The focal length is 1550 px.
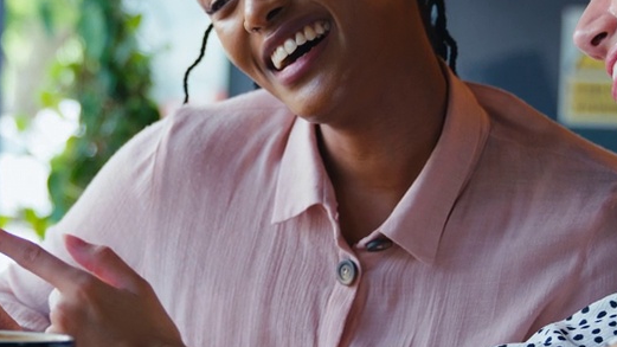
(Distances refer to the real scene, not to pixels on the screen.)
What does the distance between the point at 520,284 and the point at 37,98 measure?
400cm

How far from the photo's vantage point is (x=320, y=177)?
188 cm

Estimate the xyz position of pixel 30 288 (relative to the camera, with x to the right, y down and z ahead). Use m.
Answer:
(-0.32, 0.13, 1.79)

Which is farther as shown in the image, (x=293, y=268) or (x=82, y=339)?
(x=293, y=268)

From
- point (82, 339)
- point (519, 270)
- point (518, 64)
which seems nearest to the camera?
point (82, 339)

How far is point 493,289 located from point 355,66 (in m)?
0.32

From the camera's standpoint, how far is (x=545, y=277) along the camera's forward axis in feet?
5.83

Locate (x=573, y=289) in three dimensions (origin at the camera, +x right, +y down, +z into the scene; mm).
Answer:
(296, 130, 1770)

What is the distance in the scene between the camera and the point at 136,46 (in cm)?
494

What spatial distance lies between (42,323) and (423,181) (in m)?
0.47

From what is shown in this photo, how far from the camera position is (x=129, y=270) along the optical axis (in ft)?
3.97

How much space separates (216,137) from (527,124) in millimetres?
393

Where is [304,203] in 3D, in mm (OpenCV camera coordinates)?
(-5, 35, 1864)

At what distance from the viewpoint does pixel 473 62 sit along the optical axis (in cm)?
435

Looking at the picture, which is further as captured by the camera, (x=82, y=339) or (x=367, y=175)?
(x=367, y=175)

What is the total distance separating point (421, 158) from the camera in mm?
1919

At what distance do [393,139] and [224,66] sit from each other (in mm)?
3962

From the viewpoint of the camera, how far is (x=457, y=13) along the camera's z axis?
4.37 meters

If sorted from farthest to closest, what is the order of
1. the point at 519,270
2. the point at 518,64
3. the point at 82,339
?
the point at 518,64 → the point at 519,270 → the point at 82,339

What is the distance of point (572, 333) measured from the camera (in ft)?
4.62

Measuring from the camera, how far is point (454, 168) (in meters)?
1.85

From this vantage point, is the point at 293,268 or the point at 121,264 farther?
the point at 293,268

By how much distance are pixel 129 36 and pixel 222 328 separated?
310cm
